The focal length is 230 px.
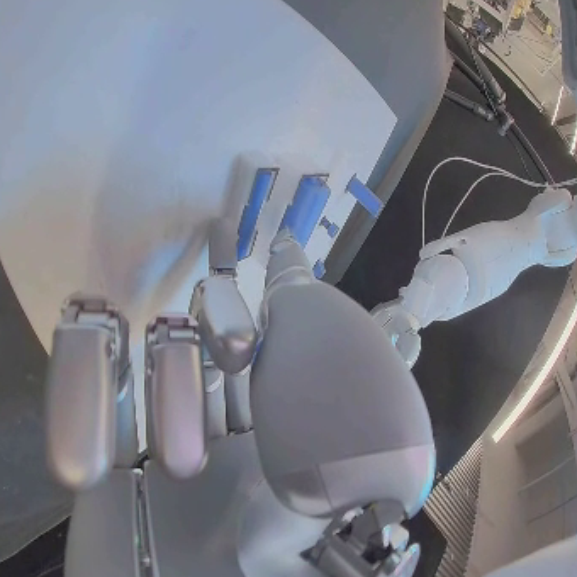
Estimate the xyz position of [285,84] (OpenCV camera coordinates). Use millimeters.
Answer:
(1, -85, 102)

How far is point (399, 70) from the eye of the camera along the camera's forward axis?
0.198m

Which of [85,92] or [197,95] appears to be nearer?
[85,92]

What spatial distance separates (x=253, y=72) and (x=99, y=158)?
0.070 m

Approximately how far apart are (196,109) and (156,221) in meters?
0.043

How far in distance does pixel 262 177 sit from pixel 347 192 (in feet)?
0.599

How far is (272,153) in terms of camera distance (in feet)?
0.415

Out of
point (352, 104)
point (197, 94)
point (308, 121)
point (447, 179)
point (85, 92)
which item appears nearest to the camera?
point (85, 92)

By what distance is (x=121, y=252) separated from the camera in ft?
0.270

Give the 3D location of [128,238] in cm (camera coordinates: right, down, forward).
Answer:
(-6.8, -1.8, 8.2)

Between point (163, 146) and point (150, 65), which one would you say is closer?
point (150, 65)

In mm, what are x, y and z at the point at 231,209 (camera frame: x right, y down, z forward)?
(-32, -37, 127)

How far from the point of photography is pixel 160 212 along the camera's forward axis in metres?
0.089

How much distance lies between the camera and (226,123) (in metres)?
0.090

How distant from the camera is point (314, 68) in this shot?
11.0 cm

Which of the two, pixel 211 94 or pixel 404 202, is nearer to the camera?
pixel 211 94

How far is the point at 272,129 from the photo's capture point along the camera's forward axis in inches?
4.55

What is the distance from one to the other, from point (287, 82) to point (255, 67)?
0.025 metres

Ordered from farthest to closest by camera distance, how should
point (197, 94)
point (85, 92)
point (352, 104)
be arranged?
point (352, 104) > point (197, 94) > point (85, 92)

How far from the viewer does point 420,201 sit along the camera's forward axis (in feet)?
2.016

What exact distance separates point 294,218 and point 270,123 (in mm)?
53

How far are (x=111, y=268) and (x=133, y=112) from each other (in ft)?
0.180

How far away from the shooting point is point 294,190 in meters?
0.153
